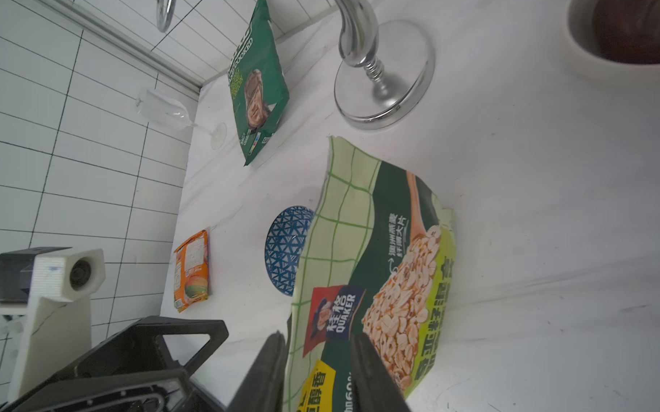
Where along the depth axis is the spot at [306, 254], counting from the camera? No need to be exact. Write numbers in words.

Twelve centimetres.

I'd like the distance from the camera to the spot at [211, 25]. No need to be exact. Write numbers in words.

Fifty-six centimetres.

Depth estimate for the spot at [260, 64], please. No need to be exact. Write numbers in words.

Forty-six centimetres.

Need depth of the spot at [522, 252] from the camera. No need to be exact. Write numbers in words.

Twenty-five centimetres.

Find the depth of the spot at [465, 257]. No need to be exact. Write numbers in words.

Twenty-eight centimetres.

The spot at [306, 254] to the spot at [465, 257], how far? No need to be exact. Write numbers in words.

Twenty-three centimetres.

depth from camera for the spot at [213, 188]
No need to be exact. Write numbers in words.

Sixty centimetres.

